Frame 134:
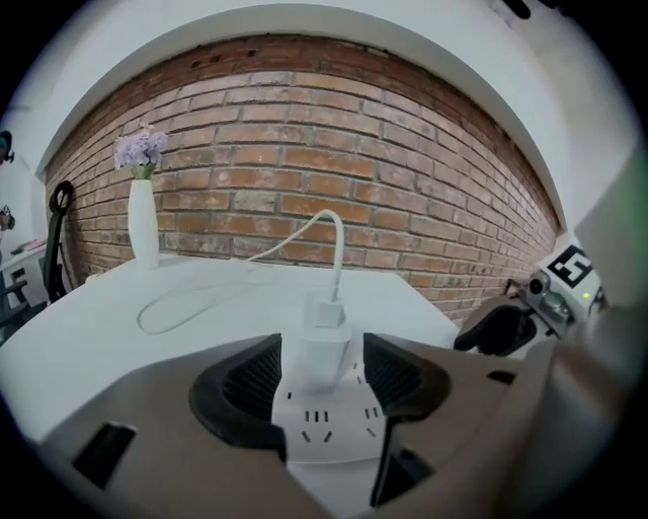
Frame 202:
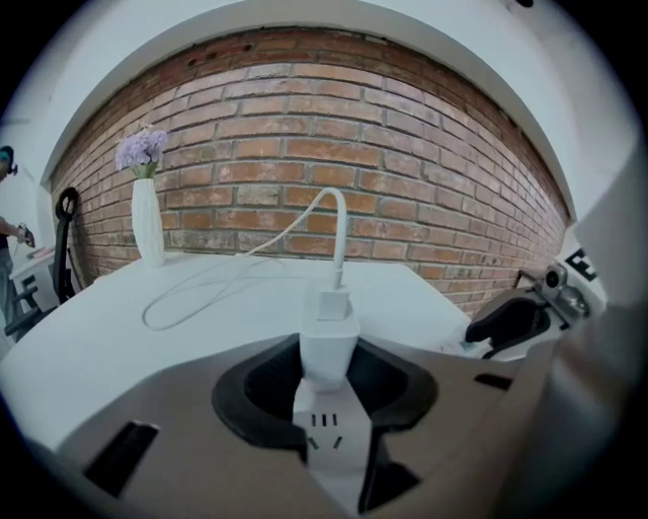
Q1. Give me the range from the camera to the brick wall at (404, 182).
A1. 35.8cm

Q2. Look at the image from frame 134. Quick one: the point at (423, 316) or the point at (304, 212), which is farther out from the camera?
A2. The point at (304, 212)

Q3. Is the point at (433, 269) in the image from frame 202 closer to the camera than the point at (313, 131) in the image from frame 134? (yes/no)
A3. No

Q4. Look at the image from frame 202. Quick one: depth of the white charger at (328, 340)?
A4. 7.6cm

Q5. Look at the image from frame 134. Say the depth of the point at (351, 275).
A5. 40.0cm

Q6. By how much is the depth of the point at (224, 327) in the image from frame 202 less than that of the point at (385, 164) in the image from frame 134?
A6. 18.8cm

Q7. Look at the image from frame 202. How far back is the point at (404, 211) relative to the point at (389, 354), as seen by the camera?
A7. 31.9cm

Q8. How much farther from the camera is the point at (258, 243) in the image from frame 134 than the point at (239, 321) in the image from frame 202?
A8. 20.8cm

